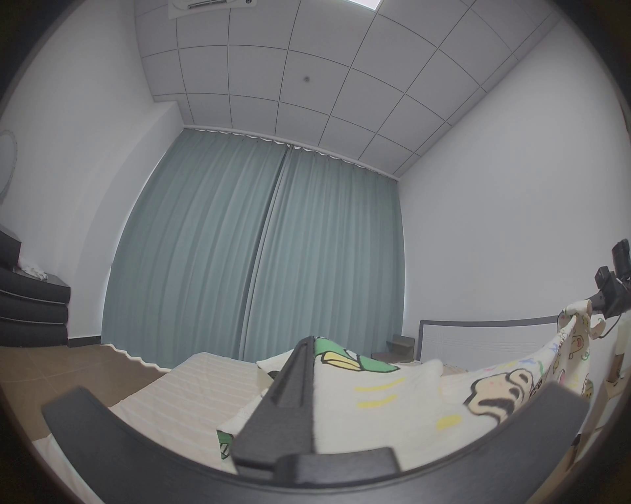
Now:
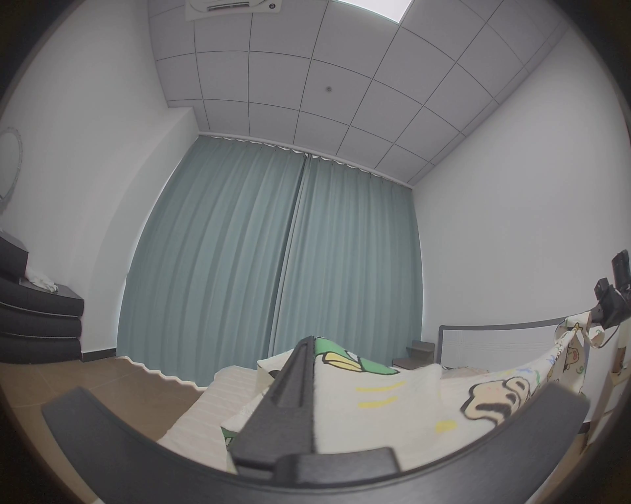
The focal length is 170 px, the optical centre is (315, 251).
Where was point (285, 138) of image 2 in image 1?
[267, 130]
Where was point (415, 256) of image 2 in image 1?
[398, 249]
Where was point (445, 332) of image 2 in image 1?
[425, 327]
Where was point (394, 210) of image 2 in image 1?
[377, 202]
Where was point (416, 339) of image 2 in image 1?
[396, 333]
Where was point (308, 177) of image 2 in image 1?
[288, 168]
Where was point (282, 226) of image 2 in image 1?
[259, 216]
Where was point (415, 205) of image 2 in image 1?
[400, 197]
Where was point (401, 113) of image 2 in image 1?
[382, 102]
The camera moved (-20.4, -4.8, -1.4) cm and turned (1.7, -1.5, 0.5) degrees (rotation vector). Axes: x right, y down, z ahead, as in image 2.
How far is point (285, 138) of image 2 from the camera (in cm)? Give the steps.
Same point in image 1: (267, 130)
Lens distortion: too large to triangulate
Estimated depth ≈ 198.0 cm
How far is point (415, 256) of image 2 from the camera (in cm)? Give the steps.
Same point in image 1: (398, 249)
Lens distortion: too large to triangulate
Estimated depth ≈ 205.3 cm
